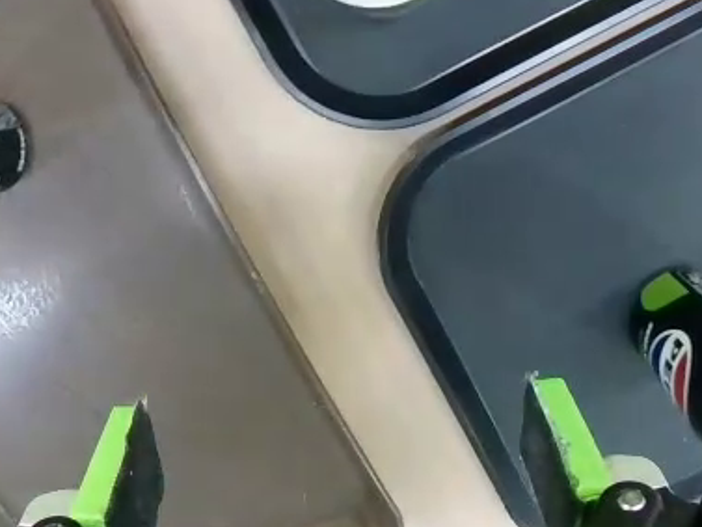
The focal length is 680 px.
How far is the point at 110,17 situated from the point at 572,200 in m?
0.240

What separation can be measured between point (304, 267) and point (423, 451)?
12.4cm

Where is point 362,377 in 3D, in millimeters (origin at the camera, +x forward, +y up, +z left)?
(351, -60, -6)

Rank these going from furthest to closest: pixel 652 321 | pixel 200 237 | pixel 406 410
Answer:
pixel 406 410 → pixel 200 237 → pixel 652 321

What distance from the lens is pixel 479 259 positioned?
0.325 metres

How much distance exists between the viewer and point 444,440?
1.184ft

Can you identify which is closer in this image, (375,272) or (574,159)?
(574,159)

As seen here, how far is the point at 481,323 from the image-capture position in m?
0.335

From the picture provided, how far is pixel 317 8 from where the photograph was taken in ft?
0.957

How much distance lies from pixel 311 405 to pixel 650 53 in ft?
0.813

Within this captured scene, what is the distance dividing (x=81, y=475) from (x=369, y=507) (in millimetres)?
180

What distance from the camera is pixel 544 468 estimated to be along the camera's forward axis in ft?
0.406

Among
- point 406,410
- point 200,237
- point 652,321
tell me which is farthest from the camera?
point 406,410

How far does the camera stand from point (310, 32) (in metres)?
0.295

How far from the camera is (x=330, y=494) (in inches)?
14.81

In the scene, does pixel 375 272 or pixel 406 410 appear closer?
pixel 375 272

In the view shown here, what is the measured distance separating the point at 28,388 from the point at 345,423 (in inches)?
7.46

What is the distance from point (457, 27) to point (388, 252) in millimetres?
110

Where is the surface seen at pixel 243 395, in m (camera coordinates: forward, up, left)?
(0.358, -0.072, 0.058)

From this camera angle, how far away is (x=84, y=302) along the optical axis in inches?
13.66

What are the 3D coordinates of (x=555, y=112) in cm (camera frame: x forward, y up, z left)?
(30.0, 6.9, -9.6)

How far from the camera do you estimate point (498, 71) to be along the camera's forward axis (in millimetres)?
296

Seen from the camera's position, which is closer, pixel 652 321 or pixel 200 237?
pixel 652 321
